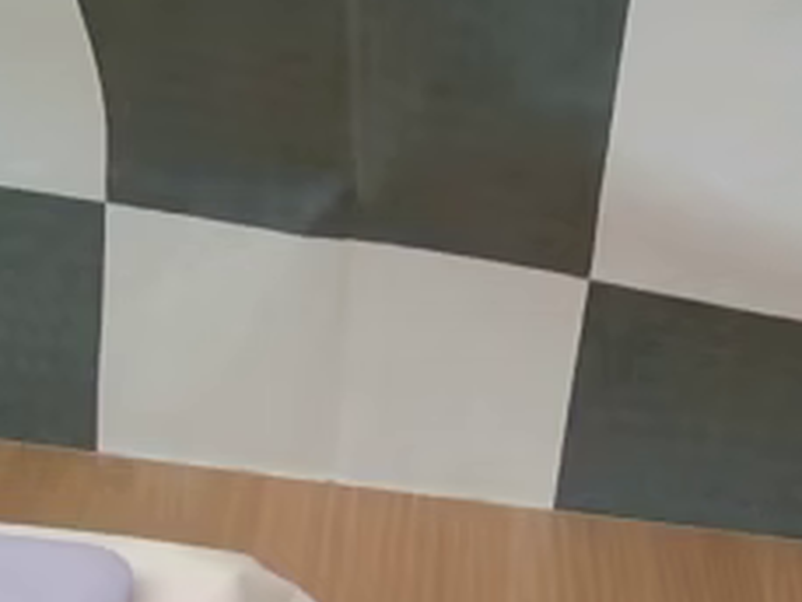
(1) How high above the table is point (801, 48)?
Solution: 16.8 centimetres.
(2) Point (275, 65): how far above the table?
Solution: 13.9 centimetres.
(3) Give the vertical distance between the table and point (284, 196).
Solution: 9.6 centimetres.
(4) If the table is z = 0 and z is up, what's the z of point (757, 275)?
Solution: 9.6 centimetres.
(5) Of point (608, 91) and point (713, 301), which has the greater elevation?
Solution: Point (608, 91).
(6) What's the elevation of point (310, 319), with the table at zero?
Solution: 5.6 centimetres.
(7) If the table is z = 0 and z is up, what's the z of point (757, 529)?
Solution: 0.0 centimetres.
